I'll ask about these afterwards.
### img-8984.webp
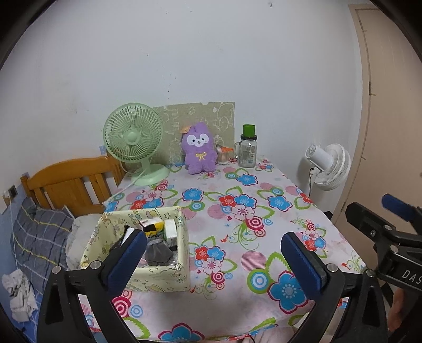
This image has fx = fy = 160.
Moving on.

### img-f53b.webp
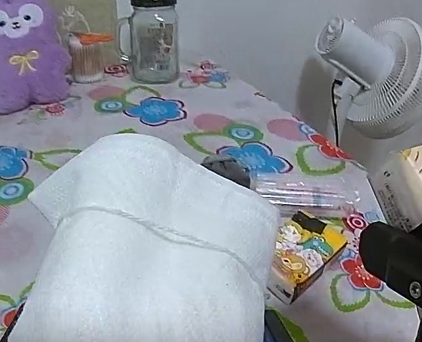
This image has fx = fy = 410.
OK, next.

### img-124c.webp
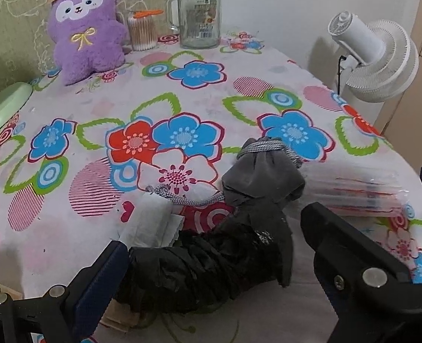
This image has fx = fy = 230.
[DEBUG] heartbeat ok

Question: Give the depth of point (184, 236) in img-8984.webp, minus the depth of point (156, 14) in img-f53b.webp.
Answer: -30.8 centimetres.

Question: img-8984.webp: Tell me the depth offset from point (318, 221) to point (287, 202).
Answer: Roughly 9.2 centimetres.

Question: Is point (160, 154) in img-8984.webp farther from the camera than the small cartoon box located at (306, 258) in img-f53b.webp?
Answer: Yes.

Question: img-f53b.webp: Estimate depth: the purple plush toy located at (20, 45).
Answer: Roughly 53.1 centimetres.

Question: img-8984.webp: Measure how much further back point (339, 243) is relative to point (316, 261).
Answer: Roughly 24.8 centimetres.

